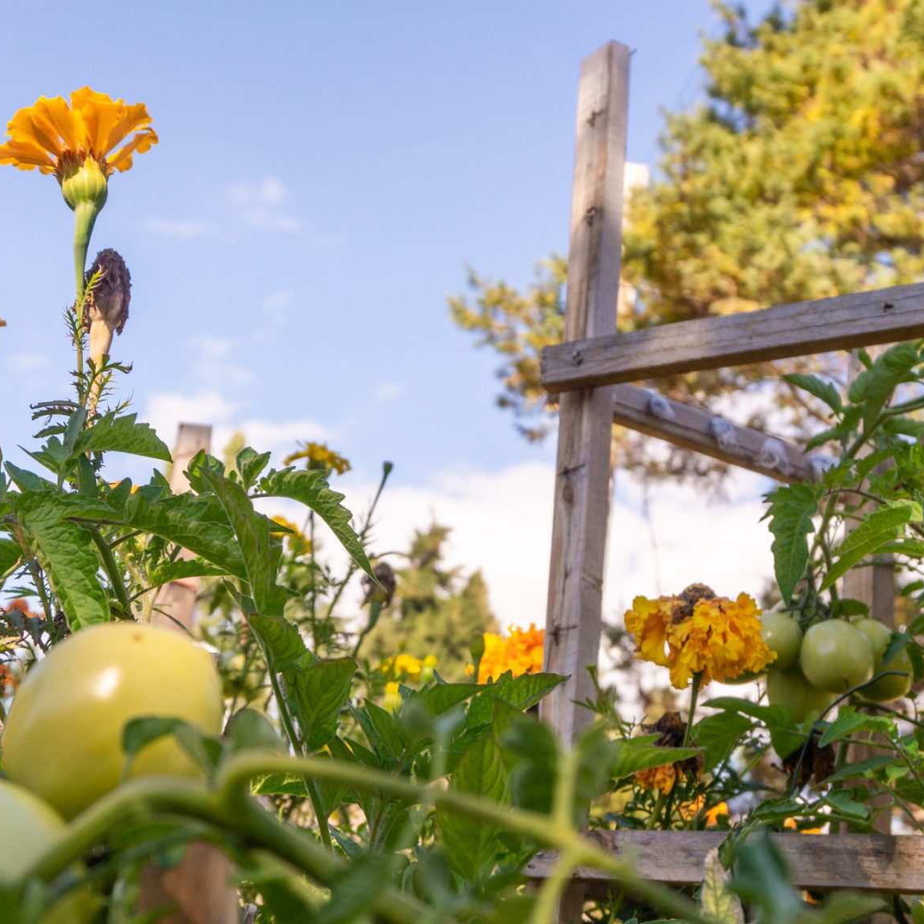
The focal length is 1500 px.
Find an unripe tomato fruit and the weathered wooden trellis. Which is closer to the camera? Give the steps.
Unripe tomato fruit: pixel (101, 709), depth ≈ 40.8 cm
Weathered wooden trellis: pixel (812, 333), depth ≈ 118.3 cm
Comparison: 40.8 < 118.3
Closer: unripe tomato fruit
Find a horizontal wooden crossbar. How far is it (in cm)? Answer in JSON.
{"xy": [804, 331], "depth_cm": 118.9}
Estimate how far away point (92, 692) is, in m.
0.409
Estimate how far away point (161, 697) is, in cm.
41.1
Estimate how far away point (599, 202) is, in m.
1.318
